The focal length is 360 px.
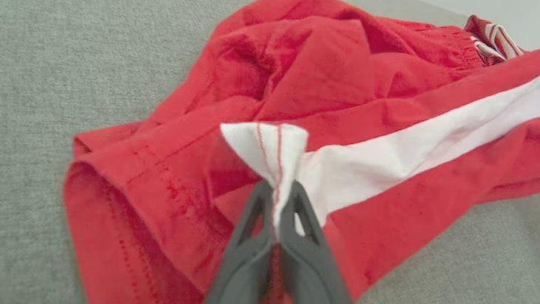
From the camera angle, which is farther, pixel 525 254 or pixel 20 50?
pixel 525 254

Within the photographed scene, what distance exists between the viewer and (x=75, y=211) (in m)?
0.114

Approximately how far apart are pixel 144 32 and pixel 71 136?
0.074 metres

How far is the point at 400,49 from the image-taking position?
0.216 m

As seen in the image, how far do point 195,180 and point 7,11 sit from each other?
0.120 metres

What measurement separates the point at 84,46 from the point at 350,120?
0.400ft

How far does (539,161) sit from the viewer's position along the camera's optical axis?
0.618 feet

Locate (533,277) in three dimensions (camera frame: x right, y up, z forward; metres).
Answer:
(0.161, -0.077, 0.218)

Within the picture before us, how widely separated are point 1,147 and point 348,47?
136 millimetres

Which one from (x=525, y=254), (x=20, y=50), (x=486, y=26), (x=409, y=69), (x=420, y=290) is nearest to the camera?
(x=20, y=50)

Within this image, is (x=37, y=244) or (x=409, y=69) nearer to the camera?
(x=37, y=244)

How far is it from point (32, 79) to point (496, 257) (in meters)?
0.252

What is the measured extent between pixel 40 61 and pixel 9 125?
0.114ft

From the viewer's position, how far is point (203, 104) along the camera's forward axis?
5.50 inches

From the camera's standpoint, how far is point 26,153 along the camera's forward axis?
0.122m

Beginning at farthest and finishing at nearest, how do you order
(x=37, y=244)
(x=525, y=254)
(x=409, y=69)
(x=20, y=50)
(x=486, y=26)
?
(x=486, y=26)
(x=525, y=254)
(x=409, y=69)
(x=20, y=50)
(x=37, y=244)

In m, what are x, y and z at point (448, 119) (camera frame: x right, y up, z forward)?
(0.082, 0.015, 0.166)

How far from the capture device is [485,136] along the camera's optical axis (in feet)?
0.589

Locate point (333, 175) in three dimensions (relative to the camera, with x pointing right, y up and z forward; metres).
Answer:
(0.025, -0.010, 0.144)

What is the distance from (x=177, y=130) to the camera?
0.404 ft

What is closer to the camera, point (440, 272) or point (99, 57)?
point (99, 57)

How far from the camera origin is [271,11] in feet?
0.607

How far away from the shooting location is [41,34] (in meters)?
0.155
